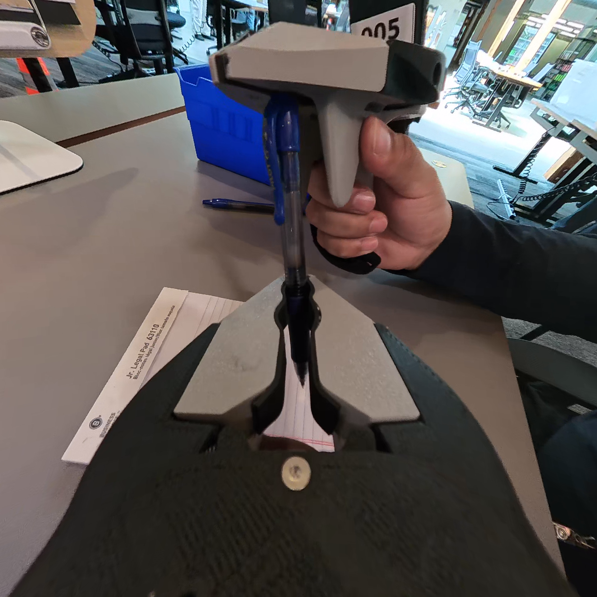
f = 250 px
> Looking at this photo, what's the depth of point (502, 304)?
9.7 inches
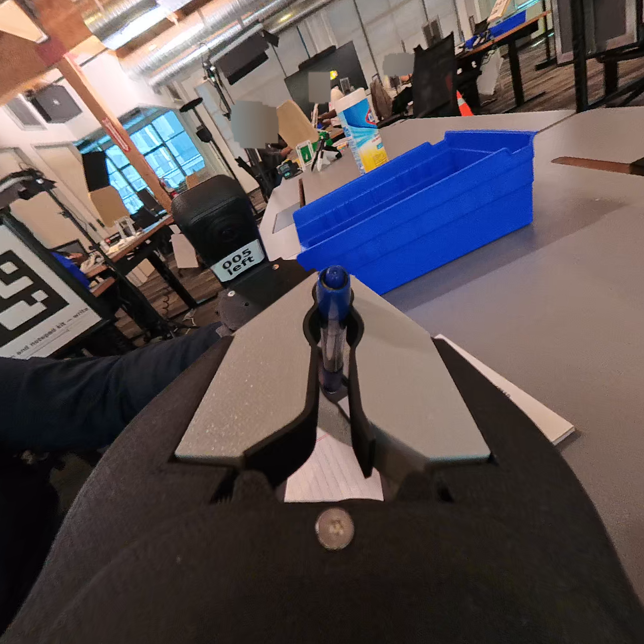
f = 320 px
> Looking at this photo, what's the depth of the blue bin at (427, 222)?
13.8 inches
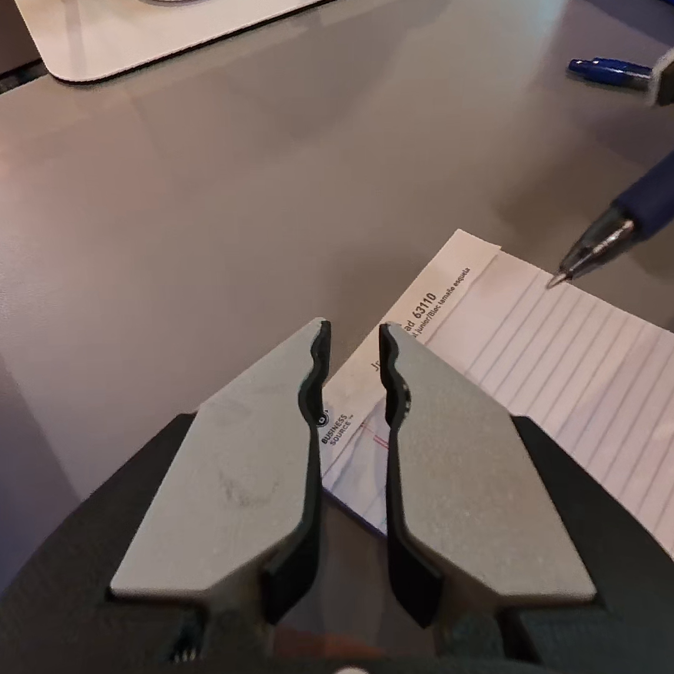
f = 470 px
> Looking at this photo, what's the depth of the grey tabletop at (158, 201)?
9.7 inches
